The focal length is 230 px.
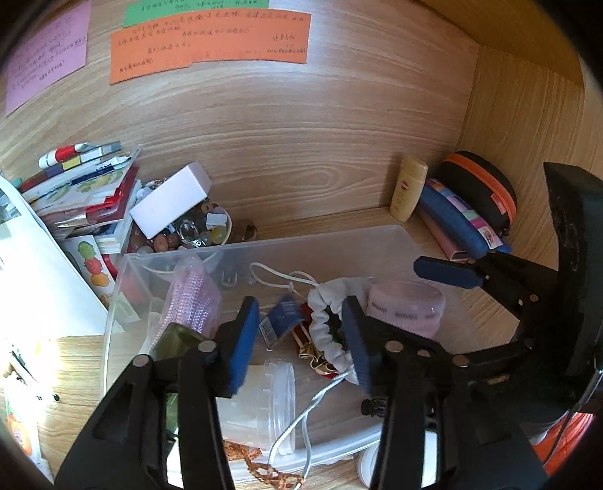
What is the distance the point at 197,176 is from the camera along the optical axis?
181 millimetres

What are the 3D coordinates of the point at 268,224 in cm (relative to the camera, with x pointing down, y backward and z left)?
(-2.9, -32.1, 4.7)

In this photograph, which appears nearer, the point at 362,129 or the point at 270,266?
the point at 270,266

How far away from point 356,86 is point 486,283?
0.255 metres

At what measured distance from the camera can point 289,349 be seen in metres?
0.189

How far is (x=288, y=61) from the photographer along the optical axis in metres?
0.187

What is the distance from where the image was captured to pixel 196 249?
16.7 cm

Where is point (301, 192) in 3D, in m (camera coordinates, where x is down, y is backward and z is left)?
(-0.071, -0.309, 0.001)

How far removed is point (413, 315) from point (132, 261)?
0.712 feet

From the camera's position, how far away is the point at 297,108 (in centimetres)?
23.0

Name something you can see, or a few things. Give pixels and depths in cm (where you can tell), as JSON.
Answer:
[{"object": "pink mesh bag", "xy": [192, 298]}, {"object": "clear plastic bin", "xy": [320, 236]}, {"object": "yellow tube", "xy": [407, 189], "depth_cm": 31.8}, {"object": "pink round jar", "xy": [405, 309], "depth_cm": 13.9}, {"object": "clear tub", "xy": [264, 400]}, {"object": "small blue staple box", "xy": [281, 324], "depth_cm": 17.4}]

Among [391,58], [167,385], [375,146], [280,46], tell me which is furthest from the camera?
[375,146]

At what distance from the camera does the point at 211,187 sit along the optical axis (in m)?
0.254

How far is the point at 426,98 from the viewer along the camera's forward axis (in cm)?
26.4

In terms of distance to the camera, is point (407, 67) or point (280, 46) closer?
point (280, 46)

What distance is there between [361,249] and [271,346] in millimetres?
123

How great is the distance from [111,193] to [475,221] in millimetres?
409

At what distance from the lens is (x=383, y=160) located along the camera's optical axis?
32.3cm
